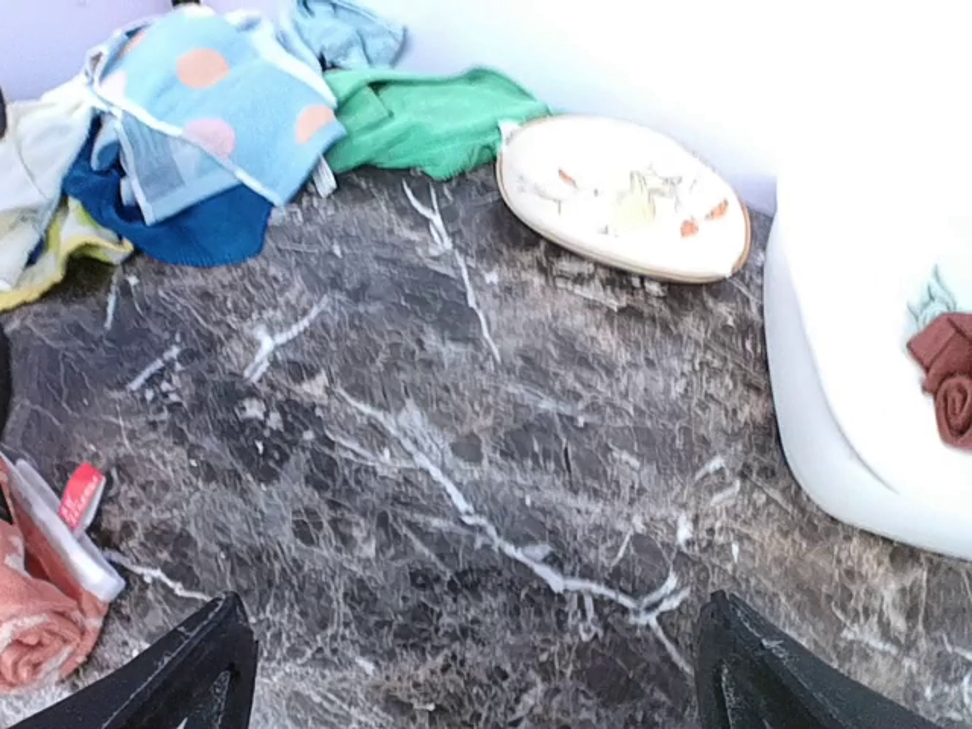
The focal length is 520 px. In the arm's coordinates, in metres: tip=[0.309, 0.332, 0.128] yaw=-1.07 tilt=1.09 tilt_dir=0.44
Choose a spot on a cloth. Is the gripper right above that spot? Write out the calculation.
Cloth: pixel (406, 120)
Spot straight below the gripper: (444, 666)
Gap right in the image ≈ -0.042 m
Gap up in the image ≈ 0.346 m
Image right, in the arm's axes = (cos(yaw), sin(yaw)) = (cos(-1.07), sin(-1.07)) = (0.480, -0.877)
Image up, in the arm's axes = (-sin(yaw), cos(yaw)) = (0.877, 0.480)
Move = gap right × image right + gap up × image up = -0.042 × (0.480, -0.877) + 0.346 × (0.877, 0.480) = (0.283, 0.203) m
Goal = tip + move = (0.309, 0.332) + (0.283, 0.203) = (0.592, 0.535) m
Length of the move = √(0.283² + 0.203²) = 0.348 m
Lined up (within 0.02 m)? 0.348 ≥ 0.02, so no
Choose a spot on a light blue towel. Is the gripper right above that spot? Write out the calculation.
Light blue towel: pixel (210, 82)
Spot straight below the gripper: (444, 666)
Gap right in the image ≈ -0.201 m
Gap up in the image ≈ 0.361 m
Image right, in the arm's axes = (cos(yaw), sin(yaw)) = (cos(-1.07), sin(-1.07)) = (0.480, -0.877)
Image up, in the arm's axes = (-sin(yaw), cos(yaw)) = (0.877, 0.480)
Move = gap right × image right + gap up × image up = -0.201 × (0.480, -0.877) + 0.361 × (0.877, 0.480) = (0.220, 0.350) m
Goal = tip + move = (0.309, 0.332) + (0.220, 0.350) = (0.529, 0.682) m
Length of the move = √(0.220² + 0.350²) = 0.413 m
Lined up (within 0.02 m)? 0.413 ≥ 0.02, so no
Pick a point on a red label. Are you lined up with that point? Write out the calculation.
Red label: pixel (82, 492)
Spot straight below the gripper: (444, 666)
Gap right in the image ≈ -0.173 m
Gap up in the image ≈ 0.053 m
Image right, in the arm's axes = (cos(yaw), sin(yaw)) = (cos(-1.07), sin(-1.07)) = (0.480, -0.877)
Image up, in the arm's axes = (-sin(yaw), cos(yaw)) = (0.877, 0.480)
Move = gap right × image right + gap up × image up = -0.173 × (0.480, -0.877) + 0.053 × (0.877, 0.480) = (-0.037, 0.177) m
Goal = tip + move = (0.309, 0.332) + (-0.037, 0.177) = (0.272, 0.509) m
Length of the move = √((-0.037)² + 0.177²) = 0.181 m
Lined up (within 0.02 m)? 0.181 ≥ 0.02, so no
